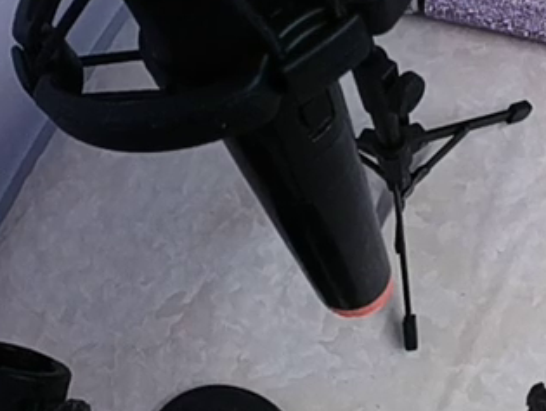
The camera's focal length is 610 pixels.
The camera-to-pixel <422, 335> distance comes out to 382 mm.
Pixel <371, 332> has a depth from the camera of 393 mm.
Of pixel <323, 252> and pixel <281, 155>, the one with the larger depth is pixel <323, 252>.
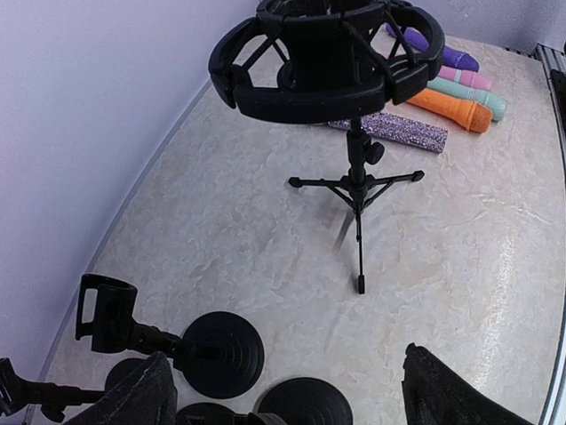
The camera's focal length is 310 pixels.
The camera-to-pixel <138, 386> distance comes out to 71 mm.
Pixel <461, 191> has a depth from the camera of 396 mm.
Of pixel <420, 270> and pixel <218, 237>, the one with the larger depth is pixel <218, 237>.
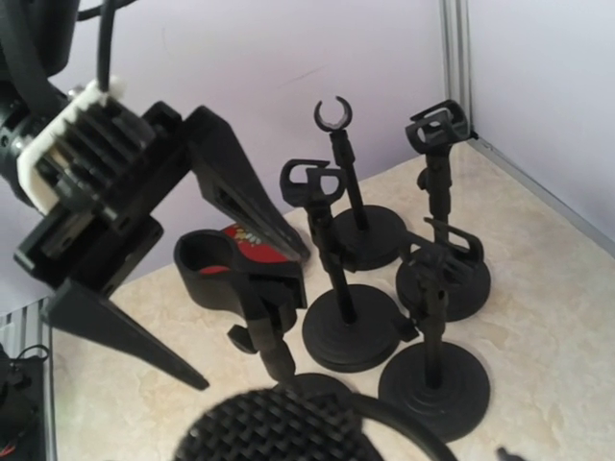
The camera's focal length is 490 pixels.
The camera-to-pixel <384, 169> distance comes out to 815 mm.
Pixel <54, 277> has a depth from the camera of 209 mm.
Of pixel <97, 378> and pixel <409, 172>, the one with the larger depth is pixel <409, 172>.
